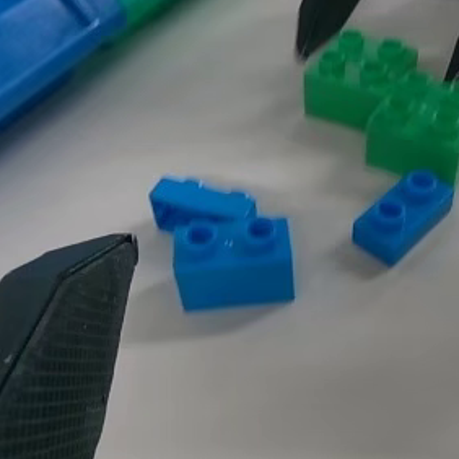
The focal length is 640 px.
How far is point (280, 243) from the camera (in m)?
0.17
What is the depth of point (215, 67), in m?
0.26
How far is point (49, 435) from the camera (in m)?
0.07
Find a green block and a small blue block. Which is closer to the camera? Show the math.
Green block: at (350, 78), depth ≈ 22.7 cm
Small blue block: at (419, 201), depth ≈ 19.0 cm
Depths: 19.0 < 22.7
Closer: small blue block
